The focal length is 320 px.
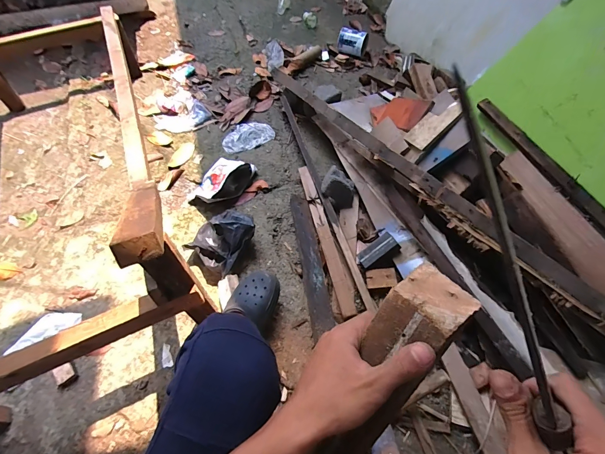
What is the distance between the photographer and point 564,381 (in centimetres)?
21.9

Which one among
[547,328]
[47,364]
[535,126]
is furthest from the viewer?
[535,126]

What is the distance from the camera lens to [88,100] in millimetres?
1455

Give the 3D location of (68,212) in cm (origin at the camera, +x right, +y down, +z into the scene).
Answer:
(-82.4, -5.2, 112.3)

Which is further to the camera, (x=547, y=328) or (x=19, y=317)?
(x=19, y=317)

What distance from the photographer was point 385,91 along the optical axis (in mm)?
1407

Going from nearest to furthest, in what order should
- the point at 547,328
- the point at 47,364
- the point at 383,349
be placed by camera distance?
the point at 383,349, the point at 47,364, the point at 547,328

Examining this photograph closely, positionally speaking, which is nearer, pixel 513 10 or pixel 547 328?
pixel 547 328

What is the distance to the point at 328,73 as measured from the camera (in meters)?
1.537

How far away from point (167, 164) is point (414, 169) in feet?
3.045

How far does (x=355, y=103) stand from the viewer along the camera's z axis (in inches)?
52.32

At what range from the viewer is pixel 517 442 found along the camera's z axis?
0.215m

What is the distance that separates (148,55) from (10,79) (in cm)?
63.7

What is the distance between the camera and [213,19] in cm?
189.4

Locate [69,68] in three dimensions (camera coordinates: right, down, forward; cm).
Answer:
(-119.6, -81.5, 163.5)

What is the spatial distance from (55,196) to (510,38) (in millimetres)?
1736

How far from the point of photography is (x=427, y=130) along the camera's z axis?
983 mm

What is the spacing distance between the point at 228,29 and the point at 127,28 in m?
0.608

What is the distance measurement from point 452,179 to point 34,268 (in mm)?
1318

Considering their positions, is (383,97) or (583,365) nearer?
(583,365)

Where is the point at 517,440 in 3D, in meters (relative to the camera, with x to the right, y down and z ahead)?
(0.146, 0.144, 0.215)

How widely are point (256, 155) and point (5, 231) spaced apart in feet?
2.952

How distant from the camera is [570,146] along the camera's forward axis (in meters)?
0.839
